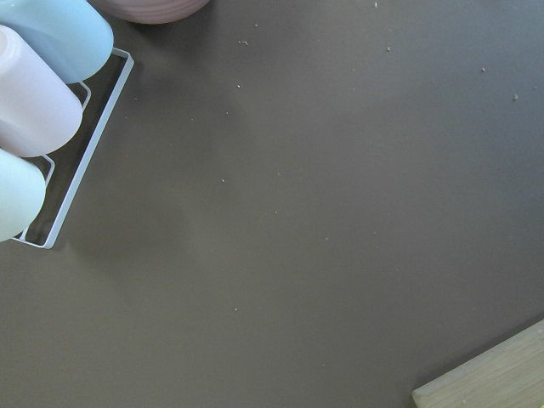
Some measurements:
How far is the spot at pixel <48, 79> from where the picture was taken? Roughly is fine. Answer: about 31 centimeters
Camera-to-spot at pixel <498, 314> range? Roughly is fine. Answer: about 40 centimeters
Could you estimate how far the spot at pixel <162, 190> is from the camera? Roughly is fine. Answer: about 42 centimeters
is the camera less than 30 centimeters away from the spot at pixel <334, 116> Answer: no
What's the z-distance of the spot at pixel <179, 269> from the camera? Roughly is fine. Answer: about 40 centimeters
